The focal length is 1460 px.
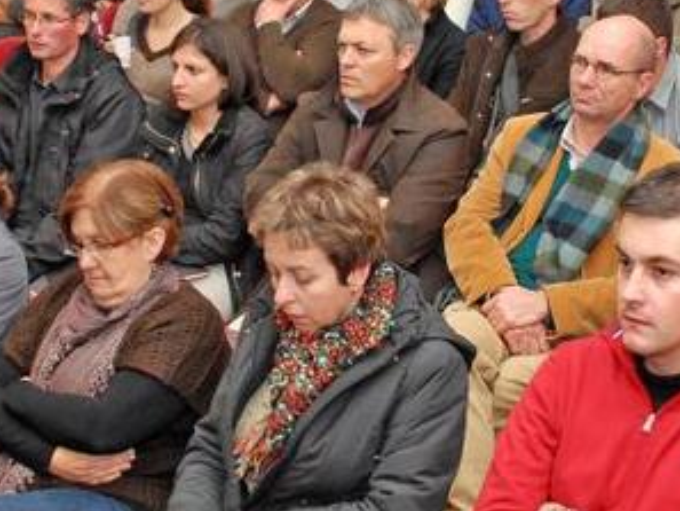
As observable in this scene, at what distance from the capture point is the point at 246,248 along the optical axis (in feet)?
13.0

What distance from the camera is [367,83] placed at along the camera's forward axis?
12.4 ft

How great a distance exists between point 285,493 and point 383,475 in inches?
8.3

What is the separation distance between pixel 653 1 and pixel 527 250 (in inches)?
38.5

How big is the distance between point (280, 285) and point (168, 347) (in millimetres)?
324

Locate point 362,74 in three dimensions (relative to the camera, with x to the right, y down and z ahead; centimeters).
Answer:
(6, -47, 378)

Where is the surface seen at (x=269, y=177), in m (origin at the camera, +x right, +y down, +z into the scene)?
(-0.19, -0.21, 3.91)

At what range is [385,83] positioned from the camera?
3.83 m

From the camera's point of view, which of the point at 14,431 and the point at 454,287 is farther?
the point at 454,287

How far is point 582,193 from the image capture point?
11.1 ft

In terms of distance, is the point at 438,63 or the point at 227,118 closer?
the point at 227,118

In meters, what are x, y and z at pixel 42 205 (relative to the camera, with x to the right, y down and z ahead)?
(-0.88, -0.15, 4.27)

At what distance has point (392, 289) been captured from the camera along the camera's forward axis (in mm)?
2592

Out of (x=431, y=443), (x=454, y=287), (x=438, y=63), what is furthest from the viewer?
(x=438, y=63)

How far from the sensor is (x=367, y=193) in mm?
2603

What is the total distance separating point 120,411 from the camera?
8.90ft

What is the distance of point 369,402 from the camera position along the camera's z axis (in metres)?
2.52

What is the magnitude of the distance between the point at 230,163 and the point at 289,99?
88cm

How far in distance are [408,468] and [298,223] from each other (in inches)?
18.0

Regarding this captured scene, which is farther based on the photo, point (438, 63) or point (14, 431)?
point (438, 63)

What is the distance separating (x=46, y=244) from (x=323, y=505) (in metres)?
1.74

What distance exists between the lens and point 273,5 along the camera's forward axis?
531cm

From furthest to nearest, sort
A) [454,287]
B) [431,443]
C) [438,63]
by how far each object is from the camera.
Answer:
1. [438,63]
2. [454,287]
3. [431,443]
